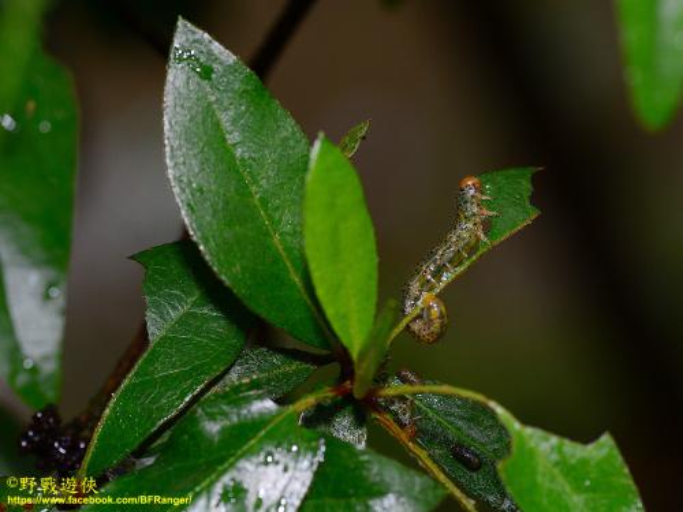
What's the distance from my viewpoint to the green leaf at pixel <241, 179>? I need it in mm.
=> 156mm
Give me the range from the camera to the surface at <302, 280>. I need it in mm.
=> 158mm
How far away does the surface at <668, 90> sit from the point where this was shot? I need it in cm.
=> 11.9cm
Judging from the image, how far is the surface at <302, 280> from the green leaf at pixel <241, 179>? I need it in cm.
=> 1.4cm
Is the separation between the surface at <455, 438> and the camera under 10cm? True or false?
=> false
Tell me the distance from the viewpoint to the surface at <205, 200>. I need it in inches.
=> 6.0in
